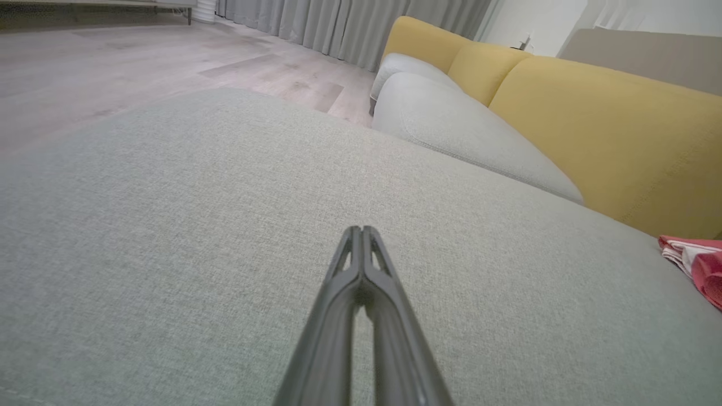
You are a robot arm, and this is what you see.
Distance of pixel (x=252, y=204) from the lens?
(A) 22.1 cm
(B) 42.0 cm
A

Verify: pixel (x=444, y=106) has smaller depth from the camera than pixel (x=634, y=150).
(A) Yes
(B) No
B

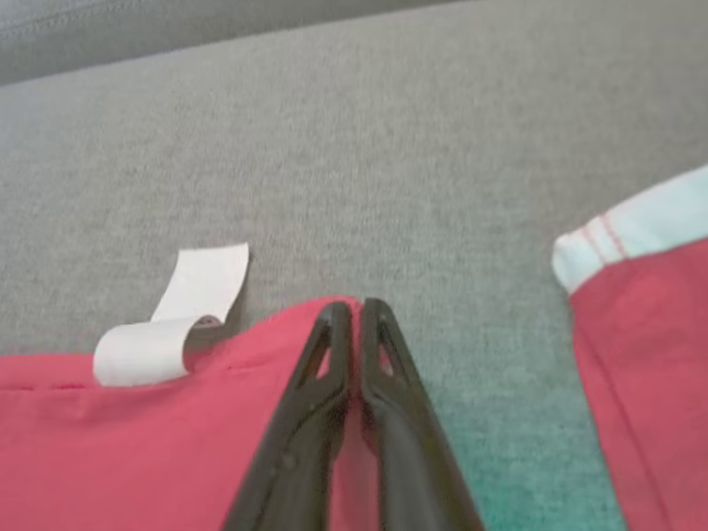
Distance of pixel (x=279, y=114) from the lens?
(A) 35.7 cm
(B) 19.1 cm
B

Verify: pixel (x=136, y=433) has smaller depth from the camera than pixel (x=400, y=218).
(A) No
(B) Yes
B

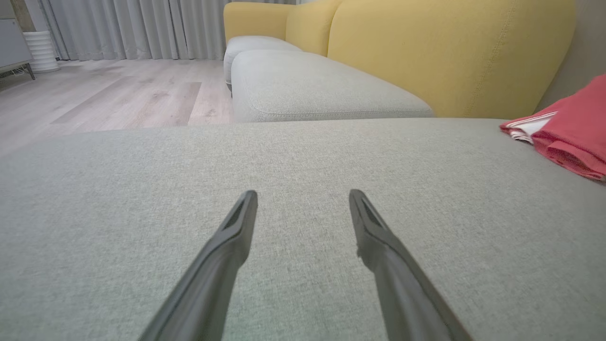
Distance of pixel (x=403, y=263) from the lens?
(A) 13.1 cm
(B) 6.9 cm
(C) 25.2 cm
(D) 48.4 cm
B

Verify: pixel (x=215, y=80) has smaller depth from the camera than pixel (x=481, y=198).
(A) No
(B) Yes
A

